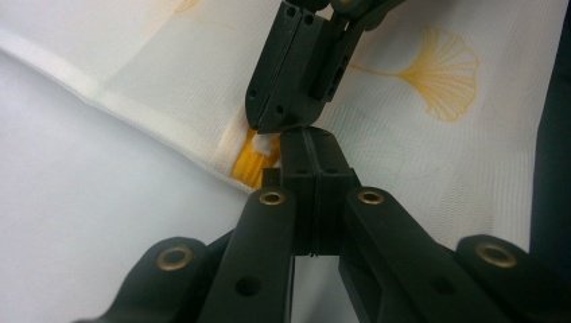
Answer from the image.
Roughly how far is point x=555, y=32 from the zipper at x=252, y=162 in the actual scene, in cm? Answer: 16.0 centimetres
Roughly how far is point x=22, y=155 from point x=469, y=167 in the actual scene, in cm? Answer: 18.4 centimetres
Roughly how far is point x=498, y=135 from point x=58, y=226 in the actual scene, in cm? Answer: 17.4 centimetres
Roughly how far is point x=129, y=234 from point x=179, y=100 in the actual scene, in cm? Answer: 5.8 centimetres
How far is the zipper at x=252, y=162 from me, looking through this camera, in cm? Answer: 10.1 centimetres
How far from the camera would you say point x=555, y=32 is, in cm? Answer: 14.1 centimetres
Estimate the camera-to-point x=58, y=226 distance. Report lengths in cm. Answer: 10.8 centimetres
